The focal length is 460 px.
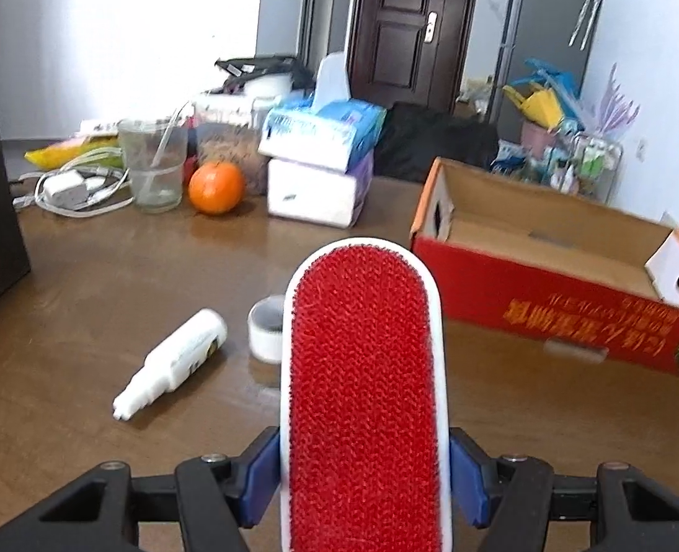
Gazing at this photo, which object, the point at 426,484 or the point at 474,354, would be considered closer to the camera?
the point at 426,484

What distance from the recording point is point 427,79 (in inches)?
166.71

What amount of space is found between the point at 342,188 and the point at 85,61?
123.58 inches

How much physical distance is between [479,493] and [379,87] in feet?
15.545

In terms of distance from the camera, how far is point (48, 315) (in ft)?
1.098

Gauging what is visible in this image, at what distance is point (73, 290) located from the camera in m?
0.367

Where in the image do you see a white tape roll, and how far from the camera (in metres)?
(265,328), 0.325 metres

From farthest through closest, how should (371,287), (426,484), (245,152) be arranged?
(245,152)
(371,287)
(426,484)

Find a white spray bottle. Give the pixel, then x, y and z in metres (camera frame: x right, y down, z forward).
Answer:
[173, 362], at (-0.104, 0.052, 0.272)

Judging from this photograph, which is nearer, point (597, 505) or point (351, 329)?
point (597, 505)

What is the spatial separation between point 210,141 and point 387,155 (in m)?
1.286

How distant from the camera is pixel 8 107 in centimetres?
297.8

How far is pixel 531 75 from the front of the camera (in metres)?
2.485

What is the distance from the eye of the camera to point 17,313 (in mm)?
333

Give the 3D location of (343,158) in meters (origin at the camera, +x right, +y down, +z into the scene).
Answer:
(0.003, -0.120, 0.462)

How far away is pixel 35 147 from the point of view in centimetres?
307.8

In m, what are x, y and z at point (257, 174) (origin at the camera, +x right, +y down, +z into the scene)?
(-0.097, -0.122, 0.538)

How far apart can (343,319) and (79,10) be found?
3482 mm

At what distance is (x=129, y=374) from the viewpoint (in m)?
0.291
